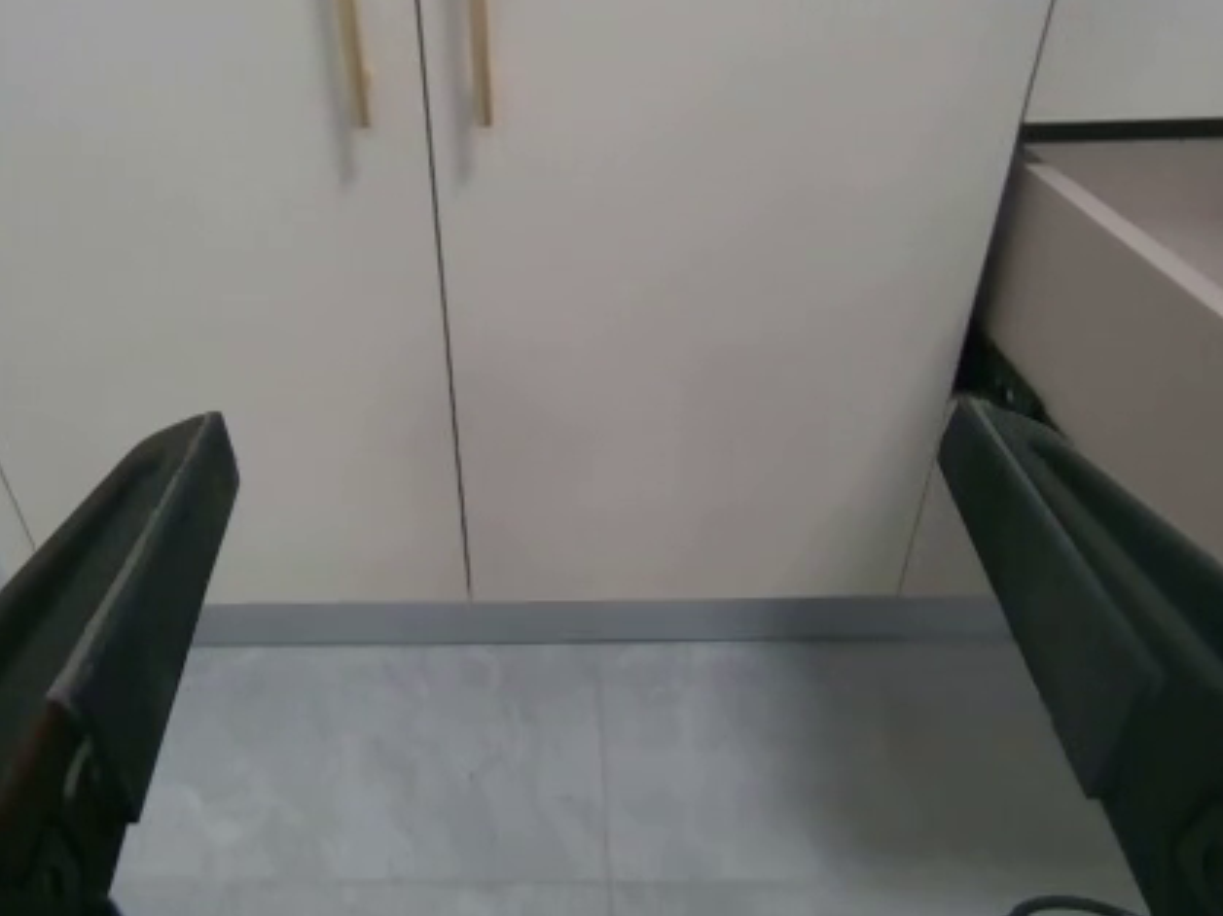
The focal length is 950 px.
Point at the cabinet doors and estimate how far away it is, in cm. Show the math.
Location: (728, 237)
Edges: (445, 272), (976, 272)
Size in the image = 976 - 445 = 531 px
Actual size ~ 41.8 cm
Distance = focal length * actual size / size in the image = 950 * 41.8 / 531 = 74.8 cm
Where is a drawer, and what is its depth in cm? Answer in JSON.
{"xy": [1183, 313], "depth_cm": 53.7}
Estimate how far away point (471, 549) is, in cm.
92.0
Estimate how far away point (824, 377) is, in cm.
79.9
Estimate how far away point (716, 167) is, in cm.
69.2
